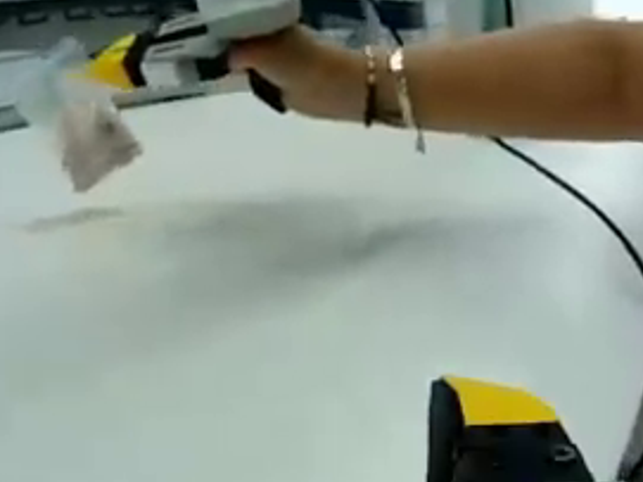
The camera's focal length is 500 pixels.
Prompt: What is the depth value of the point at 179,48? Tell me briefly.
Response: About 34.9 cm.

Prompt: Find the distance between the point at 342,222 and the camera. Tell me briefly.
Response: 40.6 cm from the camera.

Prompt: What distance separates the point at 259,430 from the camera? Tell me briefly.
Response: Roughly 18.5 cm.

